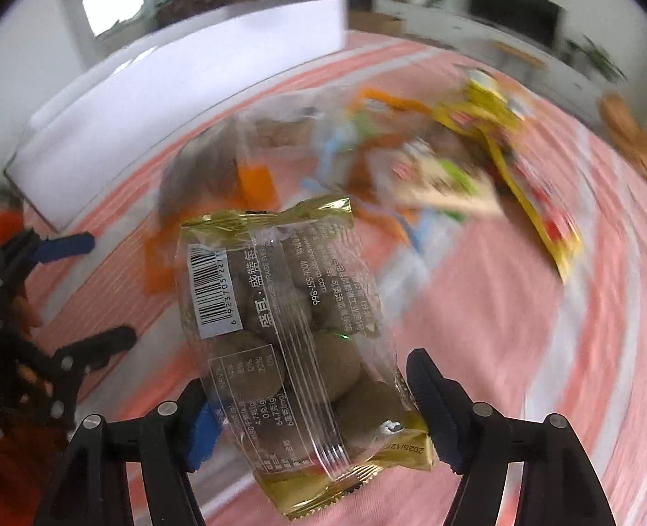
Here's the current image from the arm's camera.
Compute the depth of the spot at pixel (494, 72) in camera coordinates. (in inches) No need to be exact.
12 in.
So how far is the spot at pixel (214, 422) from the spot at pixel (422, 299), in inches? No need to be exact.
4 in.
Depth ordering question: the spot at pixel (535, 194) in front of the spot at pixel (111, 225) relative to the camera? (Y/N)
Y.
